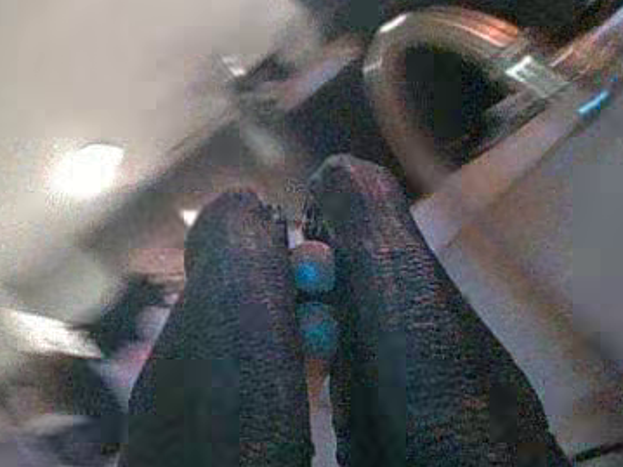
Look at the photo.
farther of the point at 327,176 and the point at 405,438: The point at 327,176.
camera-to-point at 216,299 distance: 3 inches.
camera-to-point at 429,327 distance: 3 inches.
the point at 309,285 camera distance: 3 inches.
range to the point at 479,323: 3 inches.
